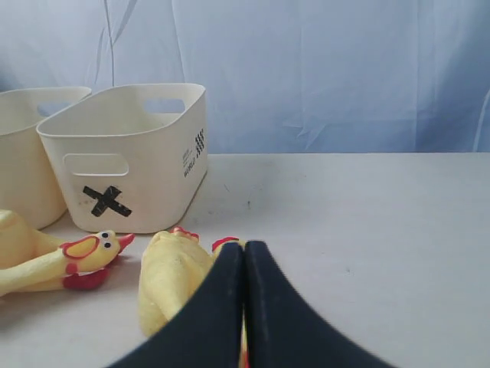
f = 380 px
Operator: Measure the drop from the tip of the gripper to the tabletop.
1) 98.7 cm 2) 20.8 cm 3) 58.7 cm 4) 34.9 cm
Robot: 2)
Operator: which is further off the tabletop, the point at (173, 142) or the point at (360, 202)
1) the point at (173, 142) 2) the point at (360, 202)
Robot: 1)
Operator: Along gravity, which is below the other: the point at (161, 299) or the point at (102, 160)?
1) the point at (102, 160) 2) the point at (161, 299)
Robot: 2)
